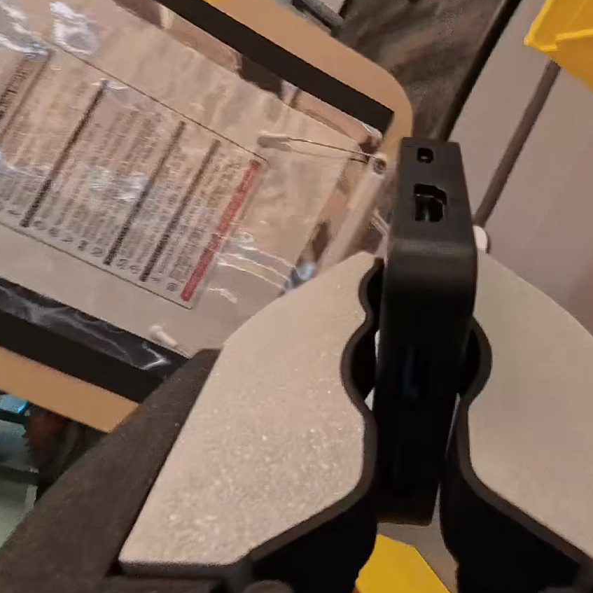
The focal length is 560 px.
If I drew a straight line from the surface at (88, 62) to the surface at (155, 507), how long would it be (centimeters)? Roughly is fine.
roughly 43 cm
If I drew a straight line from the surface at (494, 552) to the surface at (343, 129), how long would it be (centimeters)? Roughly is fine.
roughly 41 cm
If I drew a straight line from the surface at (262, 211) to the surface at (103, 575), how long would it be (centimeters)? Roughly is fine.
roughly 39 cm
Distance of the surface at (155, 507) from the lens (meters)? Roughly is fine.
roughly 0.07 m
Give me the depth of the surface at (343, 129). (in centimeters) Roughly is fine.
roughly 44 cm
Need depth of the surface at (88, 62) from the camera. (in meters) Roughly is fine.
roughly 0.44 m
